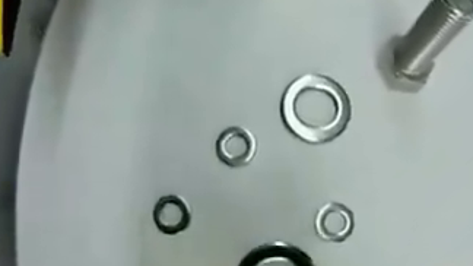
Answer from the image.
(1) If a printer prints this photo starting from its bottom edge, which of the large bolt at pixel (448, 12) or the washer at pixel (308, 82) gets printed first?
Solution: The washer.
(2) Suppose you tipped the photo onto its side so its top edge faced right. Which of the large bolt at pixel (448, 12) or the washer at pixel (308, 82) would sit nearer the left edge?
Solution: The washer.
(3) Which border of the frame, left or right, lies nearest the large bolt at pixel (448, 12)?
Solution: Right.
(4) Measuring each object's horizontal distance from the right edge of the image, which is closer, the washer at pixel (308, 82) or the large bolt at pixel (448, 12)?
Solution: The large bolt.
(5) Towing the washer at pixel (308, 82) and the large bolt at pixel (448, 12) away from the lens together, is the washer at pixel (308, 82) the trailing one?
Solution: No.
